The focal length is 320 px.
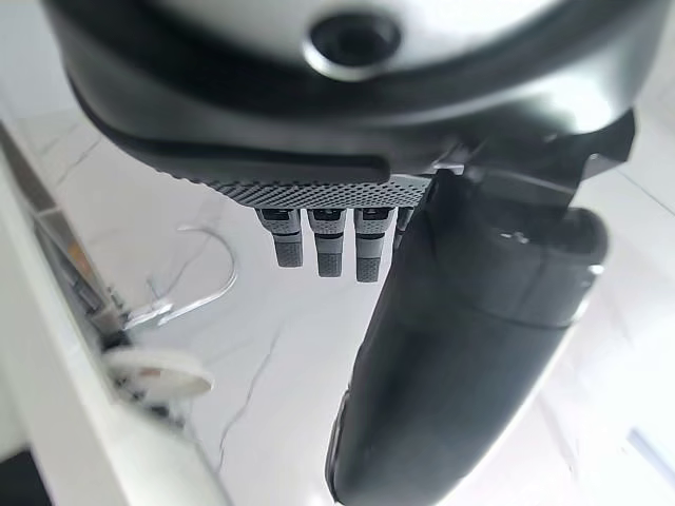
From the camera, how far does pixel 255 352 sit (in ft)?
2.62

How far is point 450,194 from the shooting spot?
0.200ft

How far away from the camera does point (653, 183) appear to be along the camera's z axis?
1073 millimetres

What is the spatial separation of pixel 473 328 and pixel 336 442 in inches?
2.07

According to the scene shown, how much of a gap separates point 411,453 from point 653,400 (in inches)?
46.06

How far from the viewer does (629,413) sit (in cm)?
83.3

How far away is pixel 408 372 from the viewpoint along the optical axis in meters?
0.07

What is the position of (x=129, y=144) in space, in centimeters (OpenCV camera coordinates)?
(-4.2, -2.3, 6.0)

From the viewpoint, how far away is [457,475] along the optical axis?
0.08 m

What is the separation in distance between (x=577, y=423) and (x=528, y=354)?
0.99 metres

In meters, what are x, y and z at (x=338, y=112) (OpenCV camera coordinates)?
(-0.002, -0.025, 0.053)

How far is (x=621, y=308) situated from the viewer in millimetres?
985

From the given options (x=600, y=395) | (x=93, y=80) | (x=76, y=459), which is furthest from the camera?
(x=600, y=395)

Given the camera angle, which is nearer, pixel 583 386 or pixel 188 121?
pixel 188 121

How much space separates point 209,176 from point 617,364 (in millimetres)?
1174

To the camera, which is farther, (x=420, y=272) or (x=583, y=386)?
(x=583, y=386)

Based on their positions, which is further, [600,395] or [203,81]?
[600,395]

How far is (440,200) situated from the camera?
2.43 inches

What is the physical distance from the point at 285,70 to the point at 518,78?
3.7 centimetres

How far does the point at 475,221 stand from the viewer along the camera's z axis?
59 millimetres

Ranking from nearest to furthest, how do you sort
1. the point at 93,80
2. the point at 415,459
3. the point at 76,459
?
the point at 93,80
the point at 415,459
the point at 76,459

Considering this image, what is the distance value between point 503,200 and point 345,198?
0.166 feet

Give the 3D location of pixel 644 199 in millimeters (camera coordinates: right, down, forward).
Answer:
(1058, -236, 1149)
